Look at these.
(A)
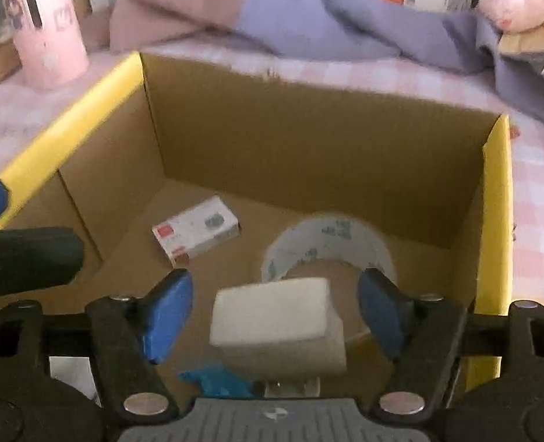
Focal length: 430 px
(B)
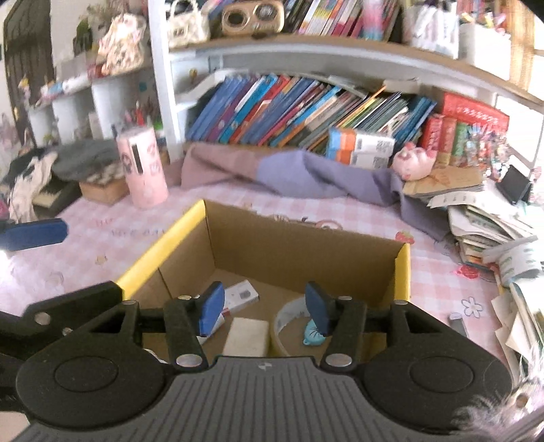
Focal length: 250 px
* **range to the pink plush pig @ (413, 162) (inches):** 17.5
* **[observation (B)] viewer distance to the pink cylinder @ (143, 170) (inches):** 17.9
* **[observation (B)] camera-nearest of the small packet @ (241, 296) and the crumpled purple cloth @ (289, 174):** small packet
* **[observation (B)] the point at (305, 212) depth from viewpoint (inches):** 18.8
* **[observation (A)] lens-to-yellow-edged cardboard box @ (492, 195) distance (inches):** 7.3
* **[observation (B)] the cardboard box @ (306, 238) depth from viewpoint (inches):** 10.5
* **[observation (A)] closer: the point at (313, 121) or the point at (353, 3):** point at (313, 121)
